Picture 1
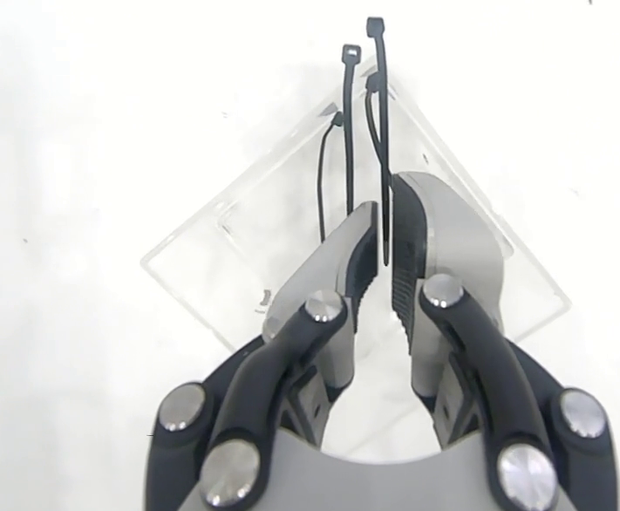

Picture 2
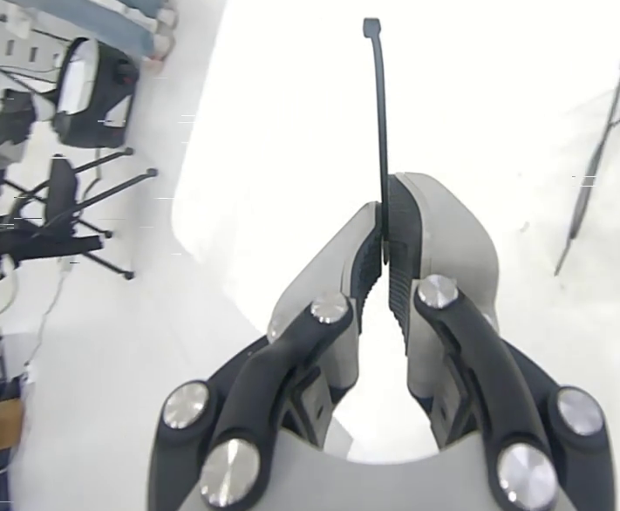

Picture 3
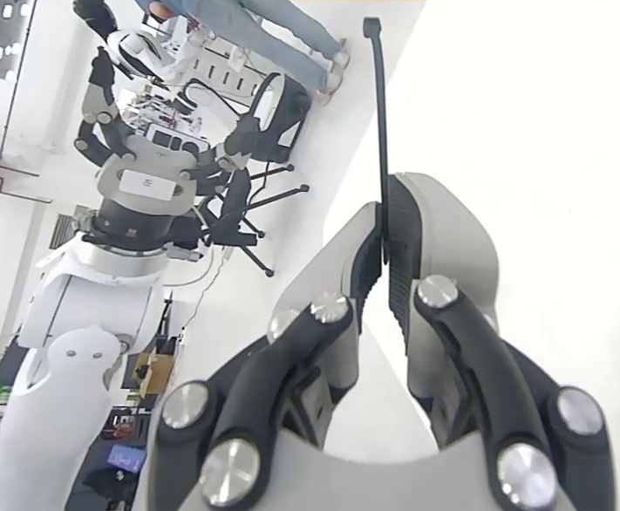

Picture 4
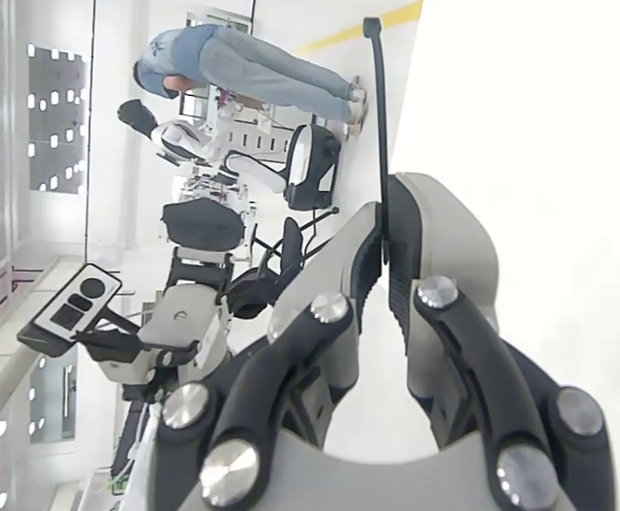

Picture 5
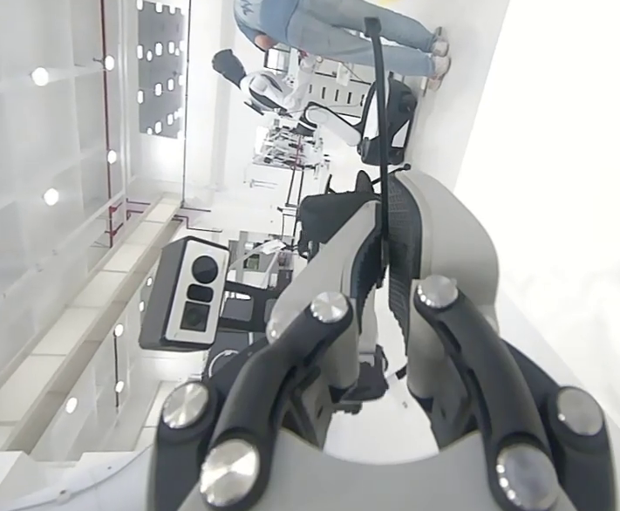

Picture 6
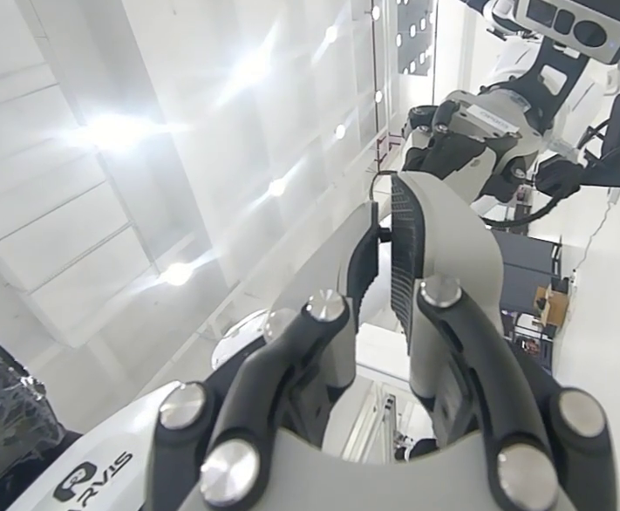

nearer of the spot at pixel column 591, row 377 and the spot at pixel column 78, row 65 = the spot at pixel column 591, row 377
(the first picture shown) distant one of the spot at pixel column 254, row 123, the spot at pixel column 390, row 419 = the spot at pixel column 390, row 419
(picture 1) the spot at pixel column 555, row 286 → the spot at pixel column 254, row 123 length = 133 millimetres
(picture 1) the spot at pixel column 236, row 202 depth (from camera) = 158 millimetres
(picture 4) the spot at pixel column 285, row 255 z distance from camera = 2567 millimetres
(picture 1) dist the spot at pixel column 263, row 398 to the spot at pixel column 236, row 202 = 97 millimetres
